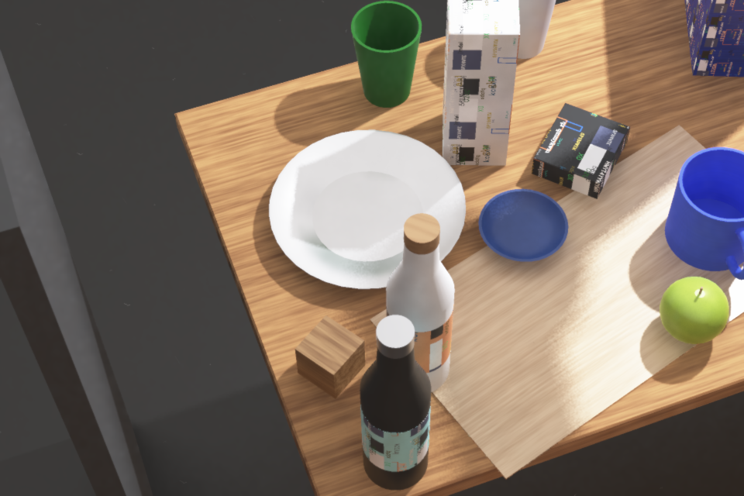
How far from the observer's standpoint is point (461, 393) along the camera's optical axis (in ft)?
4.214

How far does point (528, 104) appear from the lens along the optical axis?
1.489 meters

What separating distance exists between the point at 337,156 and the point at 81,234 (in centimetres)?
87.0

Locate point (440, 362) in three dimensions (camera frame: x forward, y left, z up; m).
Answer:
(1.248, -0.063, -0.105)

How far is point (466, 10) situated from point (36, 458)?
1031mm

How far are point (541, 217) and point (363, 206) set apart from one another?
0.606 feet

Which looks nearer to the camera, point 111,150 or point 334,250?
point 334,250

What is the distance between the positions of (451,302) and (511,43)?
0.271 meters

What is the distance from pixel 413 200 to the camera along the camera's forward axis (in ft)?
4.633

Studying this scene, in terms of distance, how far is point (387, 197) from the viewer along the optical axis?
1415mm

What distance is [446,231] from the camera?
1.376m

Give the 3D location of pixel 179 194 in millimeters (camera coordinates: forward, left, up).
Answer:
(2229, 317, 87)

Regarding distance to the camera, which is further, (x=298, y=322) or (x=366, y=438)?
(x=298, y=322)

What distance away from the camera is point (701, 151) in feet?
4.385

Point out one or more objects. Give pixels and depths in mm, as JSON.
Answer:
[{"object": "bowl", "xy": [523, 225], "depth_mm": 1389}]

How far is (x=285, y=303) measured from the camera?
134.7cm

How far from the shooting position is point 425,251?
1.113 meters

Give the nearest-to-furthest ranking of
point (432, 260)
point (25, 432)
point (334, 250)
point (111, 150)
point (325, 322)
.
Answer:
point (432, 260)
point (325, 322)
point (334, 250)
point (25, 432)
point (111, 150)
